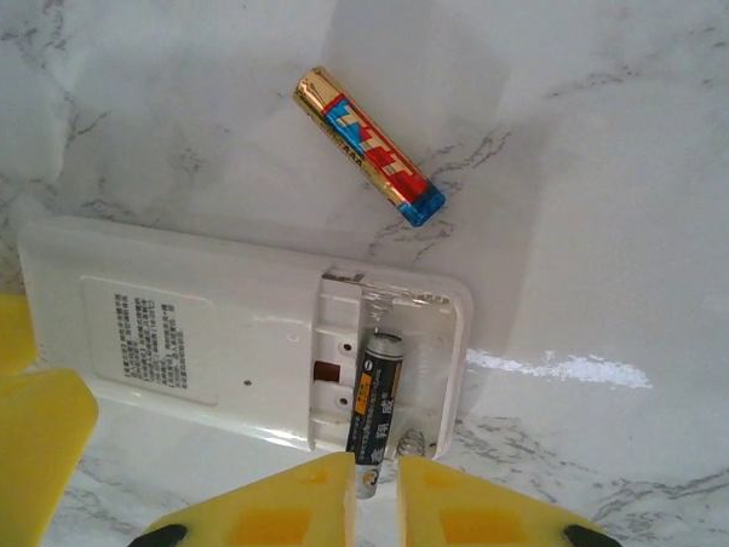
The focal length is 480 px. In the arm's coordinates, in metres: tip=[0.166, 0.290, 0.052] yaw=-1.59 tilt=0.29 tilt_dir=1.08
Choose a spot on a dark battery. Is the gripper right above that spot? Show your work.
Dark battery: pixel (378, 374)
Where the gripper would land: (411, 395)
Offset right in the picture ≈ -0.007 m
Offset up in the picture ≈ 0.009 m
Picture right, in the arm's axes = (cos(yaw), sin(yaw)) = (cos(-1.59), sin(-1.59)) = (-0.019, -1.000)
Picture up, in the arm's axes = (-sin(yaw), cos(yaw)) = (1.000, -0.019)
Move = offset right × picture right + offset up × picture up = -0.007 × (-0.019, -1.000) + 0.009 × (1.000, -0.019) = (0.009, 0.007) m
Goal = tip + move = (0.166, 0.290) + (0.009, 0.007) = (0.175, 0.297) m
Length of the move = √(0.009² + 0.007²) = 0.011 m
Lined up (within 0.02 m)? 0.011 < 0.02, so yes
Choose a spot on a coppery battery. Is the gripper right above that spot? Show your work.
Coppery battery: pixel (319, 93)
Where the gripper would land: (411, 395)
Offset right in the picture ≈ -0.022 m
Offset up in the picture ≈ 0.074 m
Picture right, in the arm's axes = (cos(yaw), sin(yaw)) = (cos(-1.59), sin(-1.59)) = (-0.019, -1.000)
Picture up, in the arm's axes = (-sin(yaw), cos(yaw)) = (1.000, -0.019)
Move = offset right × picture right + offset up × picture up = -0.022 × (-0.019, -1.000) + 0.074 × (1.000, -0.019) = (0.074, 0.021) m
Goal = tip + move = (0.166, 0.290) + (0.074, 0.021) = (0.240, 0.311) m
Length of the move = √(0.074² + 0.021²) = 0.077 m
Lined up (within 0.02 m)? 0.077 ≥ 0.02, so no
